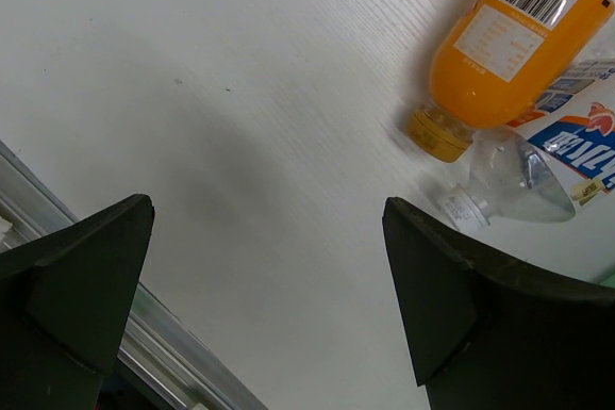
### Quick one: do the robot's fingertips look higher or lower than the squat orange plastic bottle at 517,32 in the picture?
In the picture, the robot's fingertips appear lower than the squat orange plastic bottle at 517,32.

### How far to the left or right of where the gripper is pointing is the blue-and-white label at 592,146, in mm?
Estimate: 174 mm right.

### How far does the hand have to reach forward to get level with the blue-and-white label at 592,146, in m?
Still 0.067 m.

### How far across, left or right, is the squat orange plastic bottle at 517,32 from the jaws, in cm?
Roughly 12.7 cm right for the squat orange plastic bottle at 517,32.

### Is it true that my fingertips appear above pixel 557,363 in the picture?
Yes.

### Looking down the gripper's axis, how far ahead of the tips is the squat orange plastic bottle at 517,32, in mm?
The squat orange plastic bottle at 517,32 is 104 mm ahead.

